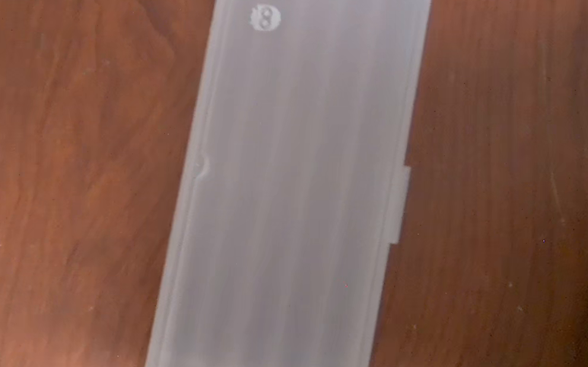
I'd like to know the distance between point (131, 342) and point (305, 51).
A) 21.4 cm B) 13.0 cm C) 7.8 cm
B
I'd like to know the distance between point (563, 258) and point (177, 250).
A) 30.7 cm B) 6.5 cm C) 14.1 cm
C
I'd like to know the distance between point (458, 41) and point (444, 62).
0.9 cm.
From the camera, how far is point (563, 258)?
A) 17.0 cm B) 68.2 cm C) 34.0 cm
A
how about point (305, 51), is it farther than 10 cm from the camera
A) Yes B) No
A
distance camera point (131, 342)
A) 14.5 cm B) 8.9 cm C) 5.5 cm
A
